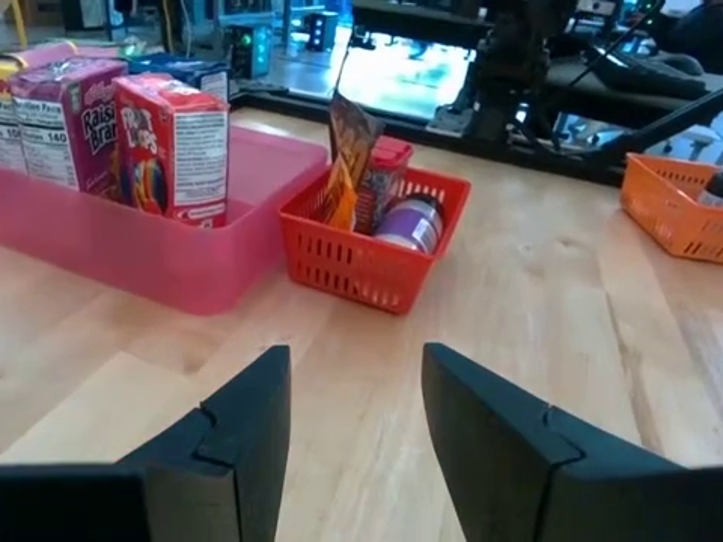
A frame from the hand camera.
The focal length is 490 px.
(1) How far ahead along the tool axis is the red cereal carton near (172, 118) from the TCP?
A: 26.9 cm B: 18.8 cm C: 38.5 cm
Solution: B
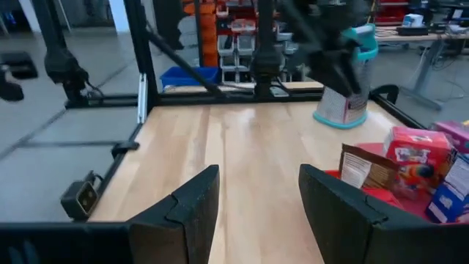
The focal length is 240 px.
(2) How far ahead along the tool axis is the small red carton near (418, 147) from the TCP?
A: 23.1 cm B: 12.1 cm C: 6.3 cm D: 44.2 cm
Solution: A
